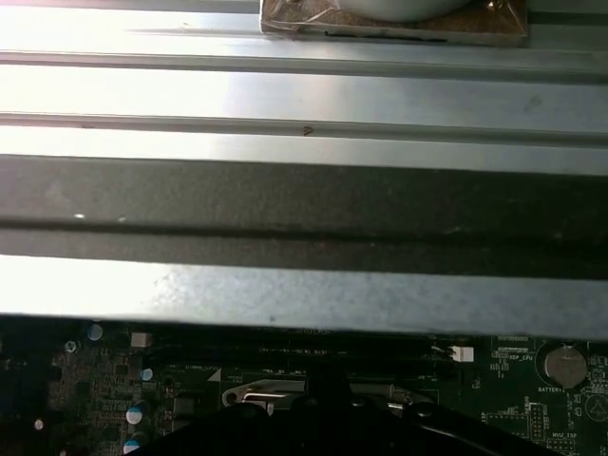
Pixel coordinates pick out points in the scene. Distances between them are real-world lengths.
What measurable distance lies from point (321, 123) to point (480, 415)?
179mm

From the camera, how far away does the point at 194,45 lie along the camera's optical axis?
23.4cm

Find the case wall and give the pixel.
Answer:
(304, 210)

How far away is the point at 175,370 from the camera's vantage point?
18.6cm

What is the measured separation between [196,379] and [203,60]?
186mm

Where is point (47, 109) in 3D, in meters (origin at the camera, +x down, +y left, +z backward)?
(-0.075, 0.154, -0.227)

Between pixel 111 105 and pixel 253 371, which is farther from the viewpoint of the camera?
pixel 111 105

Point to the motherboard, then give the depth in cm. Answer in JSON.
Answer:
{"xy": [513, 400], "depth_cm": 18.3}

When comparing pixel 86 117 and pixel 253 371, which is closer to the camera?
pixel 253 371

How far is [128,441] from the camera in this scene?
0.174 meters

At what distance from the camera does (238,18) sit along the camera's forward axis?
0.236 meters

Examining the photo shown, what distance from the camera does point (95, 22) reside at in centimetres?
23.6

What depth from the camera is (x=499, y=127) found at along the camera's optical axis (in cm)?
22.6

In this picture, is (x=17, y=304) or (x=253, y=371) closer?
(x=17, y=304)

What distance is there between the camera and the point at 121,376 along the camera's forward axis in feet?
0.609

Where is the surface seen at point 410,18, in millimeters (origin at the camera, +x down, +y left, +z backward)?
(-127, -65, -222)

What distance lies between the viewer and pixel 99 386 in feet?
0.608

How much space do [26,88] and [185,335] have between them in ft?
0.604

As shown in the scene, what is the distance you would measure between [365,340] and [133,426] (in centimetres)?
12.1
